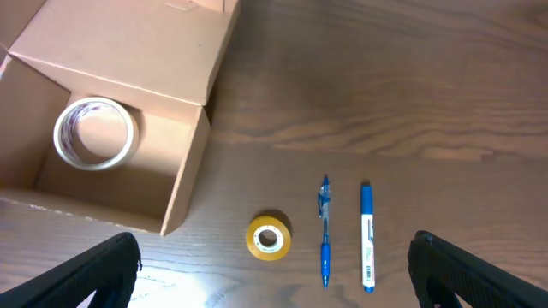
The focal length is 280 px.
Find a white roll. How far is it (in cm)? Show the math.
Position in the image: (92, 103)
Edge pixels: (86, 98), (104, 168)
Apparent size = √((104 - 86)² + (168 - 98)²) = 72 px
Actual size ≈ 8.9 cm
Depth = focal length × actual size / apparent size = 280 × 8.9 / 72 = 34.6 cm
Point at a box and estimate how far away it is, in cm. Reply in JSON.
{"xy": [134, 196], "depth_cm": 35.1}
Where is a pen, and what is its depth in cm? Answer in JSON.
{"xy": [324, 196], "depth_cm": 37.9}
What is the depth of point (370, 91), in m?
0.414
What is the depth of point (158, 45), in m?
0.296
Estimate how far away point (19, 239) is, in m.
0.332
